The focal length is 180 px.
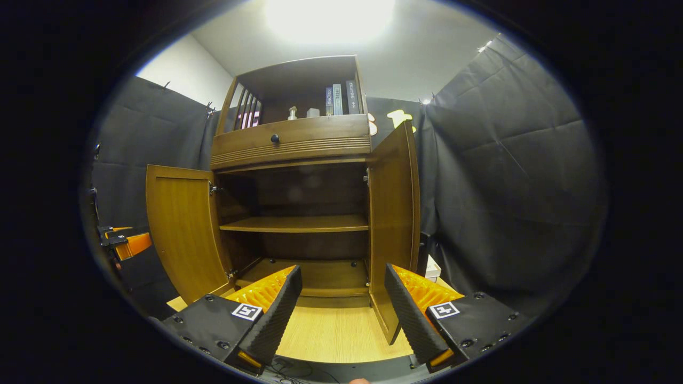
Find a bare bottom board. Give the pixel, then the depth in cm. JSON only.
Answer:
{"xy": [320, 274], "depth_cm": 65.8}

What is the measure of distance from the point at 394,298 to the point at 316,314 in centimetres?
54.5

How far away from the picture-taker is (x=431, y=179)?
114.4 centimetres

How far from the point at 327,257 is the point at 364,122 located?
74.4 cm

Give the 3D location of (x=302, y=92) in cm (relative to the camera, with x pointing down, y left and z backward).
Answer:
(-66.6, 22.8, -78.2)

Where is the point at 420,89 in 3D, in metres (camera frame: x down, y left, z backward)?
(-1.133, -0.730, -1.186)

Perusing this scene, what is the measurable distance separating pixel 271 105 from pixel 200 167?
78.1 centimetres

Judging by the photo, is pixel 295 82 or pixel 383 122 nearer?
pixel 295 82

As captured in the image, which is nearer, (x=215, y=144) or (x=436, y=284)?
(x=436, y=284)

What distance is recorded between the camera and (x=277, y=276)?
0.377 ft

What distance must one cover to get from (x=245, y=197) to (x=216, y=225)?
0.25m

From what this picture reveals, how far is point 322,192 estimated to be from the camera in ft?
2.69

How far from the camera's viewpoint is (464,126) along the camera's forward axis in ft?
2.61

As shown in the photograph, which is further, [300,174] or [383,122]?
[383,122]

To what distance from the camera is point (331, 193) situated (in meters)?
0.82

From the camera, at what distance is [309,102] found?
838mm

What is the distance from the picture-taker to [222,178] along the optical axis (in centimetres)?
52.8

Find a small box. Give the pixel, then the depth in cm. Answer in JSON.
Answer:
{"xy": [432, 269], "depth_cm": 56.3}

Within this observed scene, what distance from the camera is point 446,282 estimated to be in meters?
0.85

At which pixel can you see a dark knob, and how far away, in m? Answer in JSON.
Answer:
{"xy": [275, 139], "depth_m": 0.461}
